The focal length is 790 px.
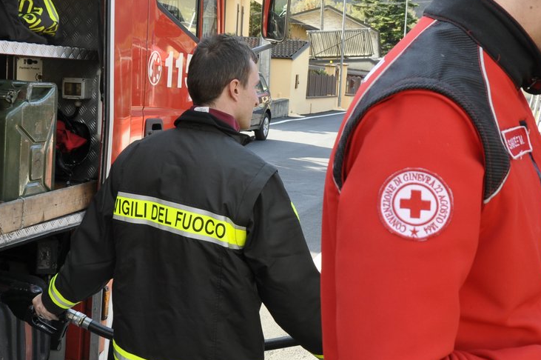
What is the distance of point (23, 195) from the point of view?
329cm

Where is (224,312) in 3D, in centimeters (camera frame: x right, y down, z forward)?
(-15, 45, 264)

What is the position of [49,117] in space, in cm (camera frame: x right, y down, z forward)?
(-94, -27, 346)

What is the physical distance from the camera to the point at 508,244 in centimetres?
122

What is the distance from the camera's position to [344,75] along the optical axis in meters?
49.3

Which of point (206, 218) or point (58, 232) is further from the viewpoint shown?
point (58, 232)

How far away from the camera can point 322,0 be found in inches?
3088

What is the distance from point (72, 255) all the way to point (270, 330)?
10.7 feet

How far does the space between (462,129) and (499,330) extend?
0.36 metres

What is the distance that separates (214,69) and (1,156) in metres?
1.00

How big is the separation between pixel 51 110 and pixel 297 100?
118ft

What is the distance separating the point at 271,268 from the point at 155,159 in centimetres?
55

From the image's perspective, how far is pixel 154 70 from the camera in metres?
4.15

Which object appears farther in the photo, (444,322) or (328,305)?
(328,305)

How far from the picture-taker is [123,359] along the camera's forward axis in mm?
2746

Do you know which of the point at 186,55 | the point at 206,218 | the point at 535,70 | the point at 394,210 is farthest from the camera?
the point at 186,55

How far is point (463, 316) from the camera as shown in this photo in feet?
4.15

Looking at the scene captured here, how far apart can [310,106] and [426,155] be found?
40.3m

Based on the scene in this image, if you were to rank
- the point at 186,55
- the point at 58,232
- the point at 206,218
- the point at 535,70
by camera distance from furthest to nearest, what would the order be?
the point at 186,55 → the point at 58,232 → the point at 206,218 → the point at 535,70

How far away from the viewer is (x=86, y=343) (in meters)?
3.90

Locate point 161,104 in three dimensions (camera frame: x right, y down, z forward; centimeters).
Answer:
(-58, -41, 430)

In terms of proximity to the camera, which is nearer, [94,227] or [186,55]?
[94,227]

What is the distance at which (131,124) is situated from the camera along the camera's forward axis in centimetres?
392
